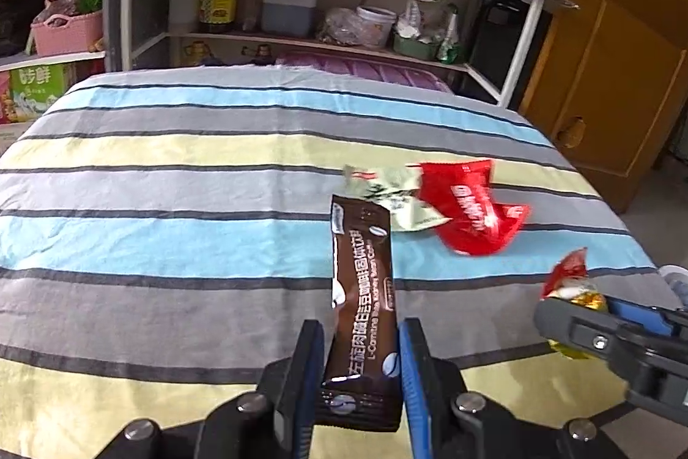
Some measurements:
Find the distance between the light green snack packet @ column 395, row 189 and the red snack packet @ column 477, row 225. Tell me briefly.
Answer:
approx 6.4 cm
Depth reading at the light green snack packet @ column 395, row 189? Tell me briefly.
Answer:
Around 26.6 cm.
